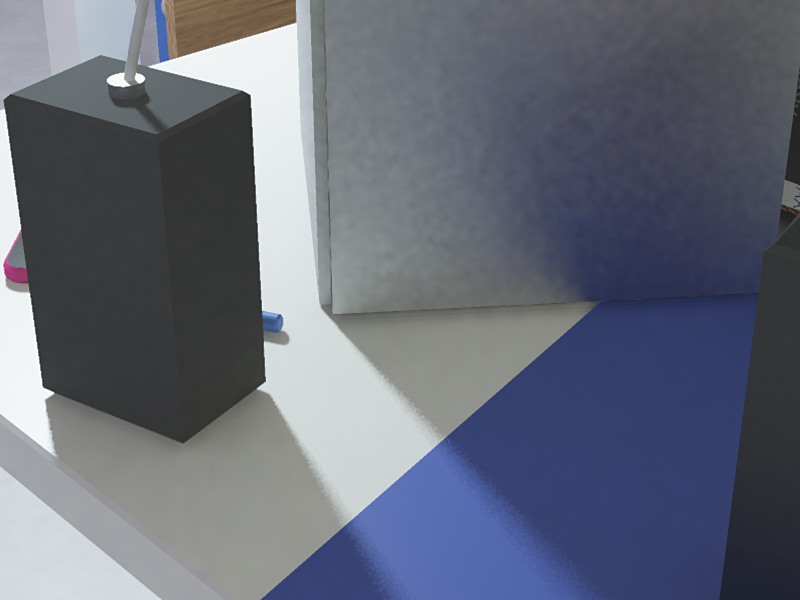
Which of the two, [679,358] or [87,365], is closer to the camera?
[87,365]

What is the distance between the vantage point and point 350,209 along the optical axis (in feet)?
2.163

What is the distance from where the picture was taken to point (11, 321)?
68.6 centimetres

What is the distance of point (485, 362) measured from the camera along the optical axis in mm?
655

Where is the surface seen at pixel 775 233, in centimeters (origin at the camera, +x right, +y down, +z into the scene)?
(16.7, -3.0, 68.6)

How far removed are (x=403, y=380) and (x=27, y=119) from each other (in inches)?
7.34

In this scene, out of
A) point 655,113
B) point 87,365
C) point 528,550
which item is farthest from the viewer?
point 655,113

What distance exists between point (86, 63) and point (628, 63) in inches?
8.66

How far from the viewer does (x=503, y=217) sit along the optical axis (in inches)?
26.31

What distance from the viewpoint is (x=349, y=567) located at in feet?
1.756

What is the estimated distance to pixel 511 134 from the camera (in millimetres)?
650

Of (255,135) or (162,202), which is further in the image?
(255,135)

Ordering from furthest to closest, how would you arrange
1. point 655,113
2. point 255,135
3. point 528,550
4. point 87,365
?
point 255,135, point 655,113, point 87,365, point 528,550

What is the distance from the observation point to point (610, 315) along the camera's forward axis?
2.257 ft

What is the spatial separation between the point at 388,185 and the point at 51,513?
1.235 metres

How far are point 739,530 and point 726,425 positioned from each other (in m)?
0.154

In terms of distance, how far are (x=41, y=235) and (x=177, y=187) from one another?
7.2 cm

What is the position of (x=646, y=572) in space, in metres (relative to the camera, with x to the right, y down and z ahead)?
(0.085, 0.094, 0.533)

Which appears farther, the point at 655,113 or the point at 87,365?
the point at 655,113

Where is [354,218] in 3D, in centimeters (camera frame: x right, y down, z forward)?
(-1.9, -3.5, 66.1)

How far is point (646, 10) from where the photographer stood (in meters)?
0.629

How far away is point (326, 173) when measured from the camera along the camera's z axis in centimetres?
66.6

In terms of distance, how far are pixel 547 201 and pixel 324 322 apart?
0.112 metres
